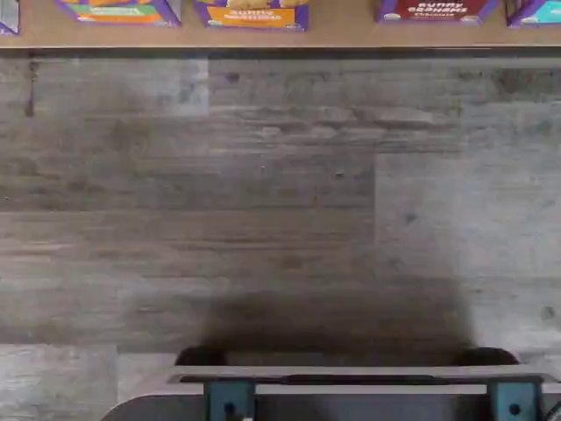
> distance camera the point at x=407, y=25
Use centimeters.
71.6 centimetres
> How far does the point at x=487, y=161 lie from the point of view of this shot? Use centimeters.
78.5 centimetres
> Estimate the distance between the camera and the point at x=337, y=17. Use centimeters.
71.9 centimetres
